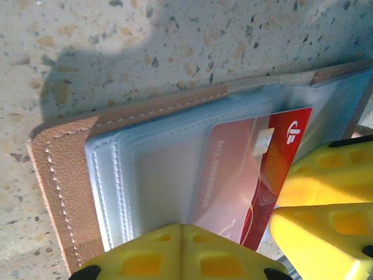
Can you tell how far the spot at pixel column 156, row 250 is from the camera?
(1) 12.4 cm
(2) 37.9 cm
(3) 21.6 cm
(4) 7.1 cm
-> (4) 7.1 cm
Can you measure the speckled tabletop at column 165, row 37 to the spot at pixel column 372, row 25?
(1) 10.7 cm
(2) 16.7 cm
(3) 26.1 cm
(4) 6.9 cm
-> (1) 10.7 cm
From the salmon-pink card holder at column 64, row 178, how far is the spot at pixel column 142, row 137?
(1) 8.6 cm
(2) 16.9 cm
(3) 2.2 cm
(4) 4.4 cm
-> (3) 2.2 cm
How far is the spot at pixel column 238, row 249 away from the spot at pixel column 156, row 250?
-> 2.3 cm
